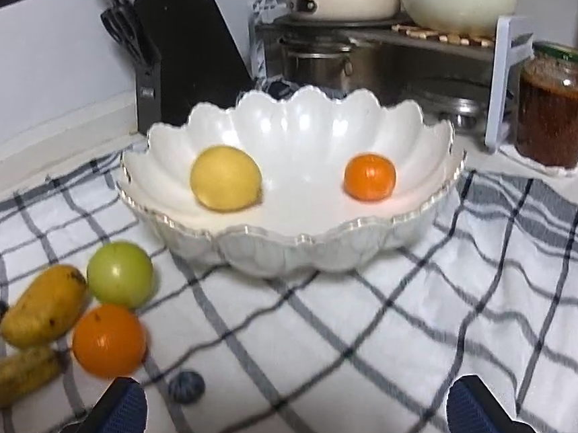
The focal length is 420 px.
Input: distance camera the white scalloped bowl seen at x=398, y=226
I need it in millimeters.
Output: 245 millimeters.
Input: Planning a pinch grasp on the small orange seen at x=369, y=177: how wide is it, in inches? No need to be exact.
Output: 2 inches.
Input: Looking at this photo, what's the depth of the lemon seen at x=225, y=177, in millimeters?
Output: 329 millimeters.
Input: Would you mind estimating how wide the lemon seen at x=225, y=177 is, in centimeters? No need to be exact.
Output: 6 centimeters.
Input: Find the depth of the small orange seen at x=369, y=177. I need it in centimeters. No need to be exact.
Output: 34 centimeters.
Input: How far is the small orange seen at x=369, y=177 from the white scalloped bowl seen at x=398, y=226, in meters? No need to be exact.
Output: 0.11 meters.
